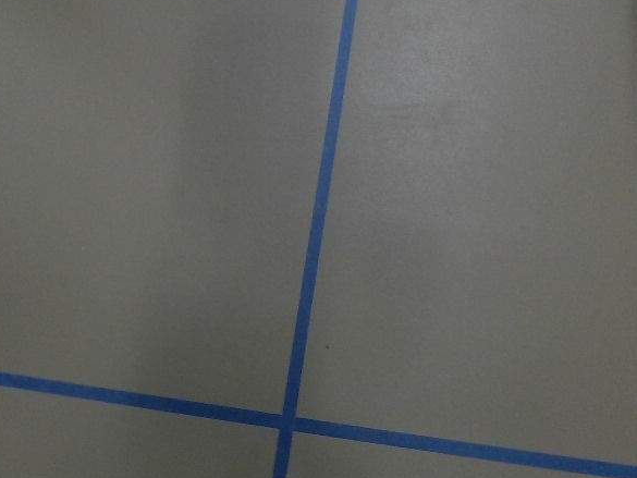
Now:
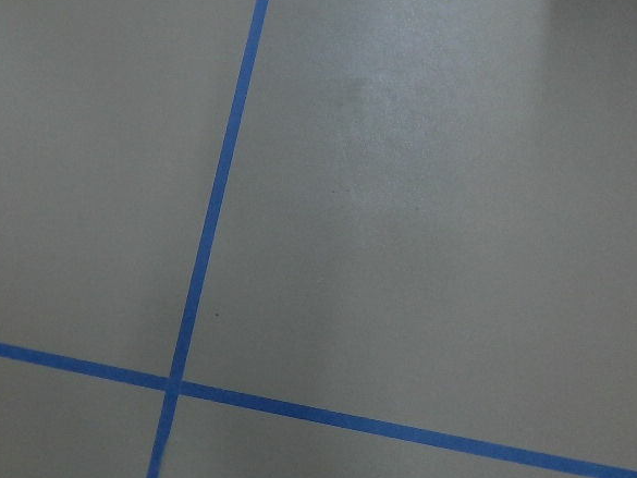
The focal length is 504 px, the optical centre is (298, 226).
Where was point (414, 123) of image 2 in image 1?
[511, 143]
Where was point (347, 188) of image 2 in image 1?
[450, 212]
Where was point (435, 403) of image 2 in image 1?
[559, 428]
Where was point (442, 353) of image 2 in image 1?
[562, 376]
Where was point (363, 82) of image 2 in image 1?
[455, 104]
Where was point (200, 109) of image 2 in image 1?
[293, 138]
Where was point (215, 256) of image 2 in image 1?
[320, 286]
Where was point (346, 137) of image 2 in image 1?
[444, 160]
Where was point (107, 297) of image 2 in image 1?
[212, 334]
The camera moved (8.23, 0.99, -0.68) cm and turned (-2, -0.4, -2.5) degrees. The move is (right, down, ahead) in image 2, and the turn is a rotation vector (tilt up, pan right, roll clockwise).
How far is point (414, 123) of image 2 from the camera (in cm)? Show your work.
Match in image 1: (511, 143)
Lens distortion: small
Corrected for the turn = (511, 143) rotated by (2, 0.4, 2.5) degrees = (520, 134)
Disparity in x = 520 − 414 = 106 px
Pixels from centre = 520 − 298 = 222 px
Depth = (focal length × move right − pixels from centre × move ahead) / disparity = (504 × 8.23 − 222 × (-0.68)) / 106 = (4147.92 − (-150.96)) / 106 = 4298.88 / 106 = 40.6 cm
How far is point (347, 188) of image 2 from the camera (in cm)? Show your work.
Match in image 1: (450, 212)
Lens distortion: small
Corrected for the turn = (450, 212) rotated by (2, 0.4, 2.5) degrees = (455, 201)
Disparity in x = 455 − 347 = 108 px
Pixels from centre = 455 − 298 = 157 px
Depth = (focal length × move right − pixels from centre × move ahead) / disparity = (504 × 8.23 − 157 × (-0.68)) / 108 = (4147.92 − (-106.76)) / 108 = 4254.68 / 108 = 39.4 cm
